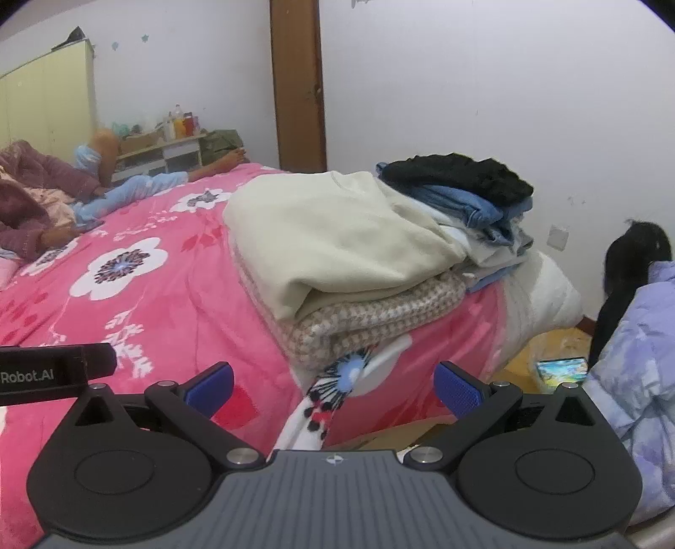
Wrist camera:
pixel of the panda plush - not in view
camera depth of the lit phone - 81.0 centimetres
the spot at x=479, y=101 → the spot at x=215, y=294 length - 131.8 centimetres
estimated 3D distance, the spot at x=557, y=123 to the black knit at x=460, y=178 - 95.3 centimetres
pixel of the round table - no round table in view
